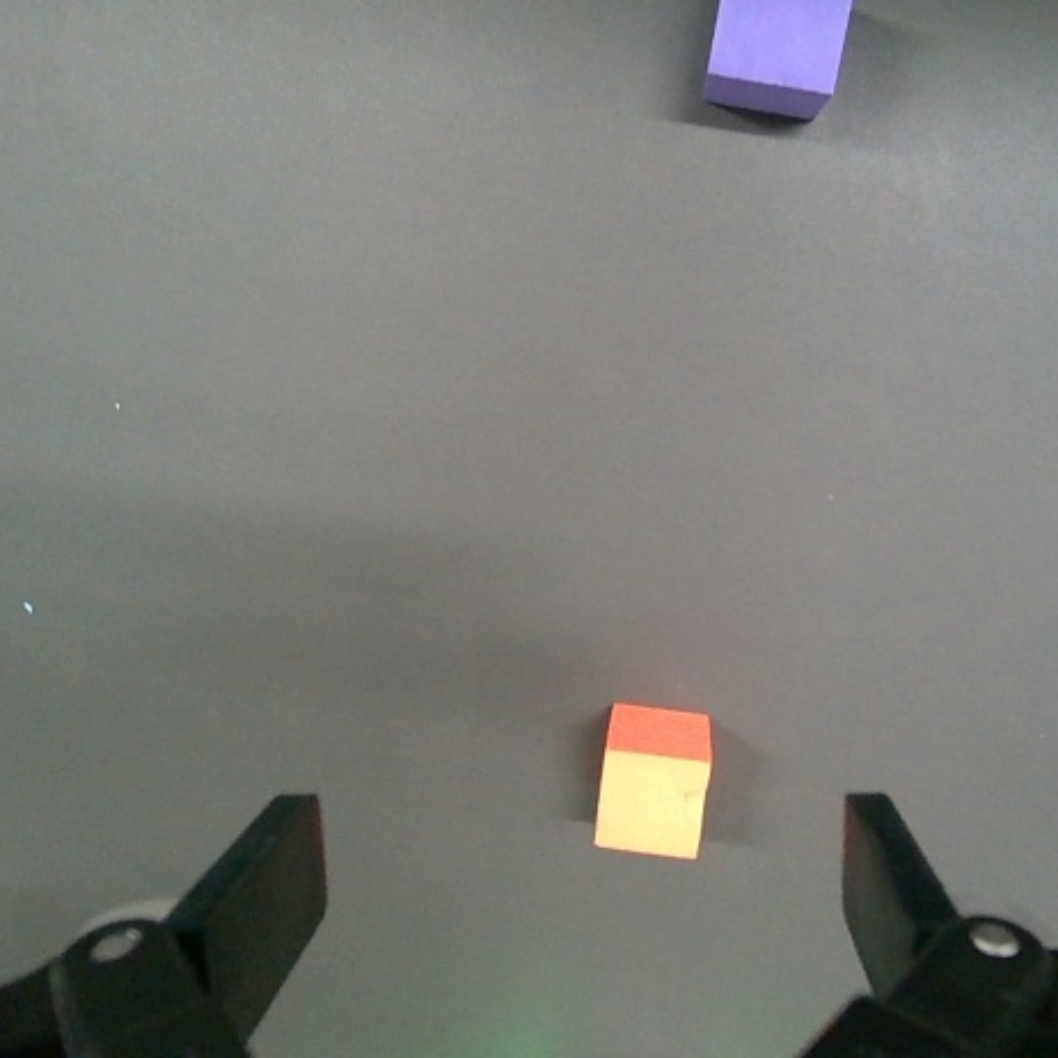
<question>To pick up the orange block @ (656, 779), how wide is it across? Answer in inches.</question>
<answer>~2.4 in</answer>
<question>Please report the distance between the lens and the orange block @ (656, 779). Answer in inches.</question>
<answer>~19.6 in</answer>
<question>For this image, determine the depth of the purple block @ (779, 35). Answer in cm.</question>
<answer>~41.2 cm</answer>
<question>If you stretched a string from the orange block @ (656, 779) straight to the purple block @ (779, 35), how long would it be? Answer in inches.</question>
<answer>~15.2 in</answer>
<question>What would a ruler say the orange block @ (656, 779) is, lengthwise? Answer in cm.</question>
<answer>~8.5 cm</answer>
